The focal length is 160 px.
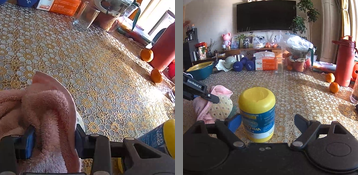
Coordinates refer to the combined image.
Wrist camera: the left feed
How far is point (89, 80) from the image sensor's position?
325 mm

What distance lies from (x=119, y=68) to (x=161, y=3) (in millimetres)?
1604

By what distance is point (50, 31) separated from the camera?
0.366 meters

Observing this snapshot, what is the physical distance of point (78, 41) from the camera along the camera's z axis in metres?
0.403

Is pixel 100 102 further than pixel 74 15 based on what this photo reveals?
No

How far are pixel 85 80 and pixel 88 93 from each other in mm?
32

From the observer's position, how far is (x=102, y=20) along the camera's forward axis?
1.752 feet

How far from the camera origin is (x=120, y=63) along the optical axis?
0.460m

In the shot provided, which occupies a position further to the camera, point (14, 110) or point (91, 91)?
point (91, 91)

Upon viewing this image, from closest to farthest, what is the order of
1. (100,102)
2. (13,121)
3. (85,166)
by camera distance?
(13,121)
(85,166)
(100,102)

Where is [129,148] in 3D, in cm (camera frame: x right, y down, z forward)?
(2.5, 3.4, 8.5)

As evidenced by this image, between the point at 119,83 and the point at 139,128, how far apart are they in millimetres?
118

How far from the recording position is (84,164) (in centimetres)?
19.8

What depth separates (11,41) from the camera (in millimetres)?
273

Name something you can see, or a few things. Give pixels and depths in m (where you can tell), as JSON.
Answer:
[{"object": "bottle", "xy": [170, 140], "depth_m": 0.168}, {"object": "pink fluffy towel", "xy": [48, 106]}, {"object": "tissue pack", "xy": [58, 1], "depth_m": 0.412}]

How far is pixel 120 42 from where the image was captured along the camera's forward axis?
22.69 inches

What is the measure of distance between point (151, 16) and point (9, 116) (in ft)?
6.323

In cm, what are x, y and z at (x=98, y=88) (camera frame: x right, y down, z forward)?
(2.2, 0.3, 32.4)
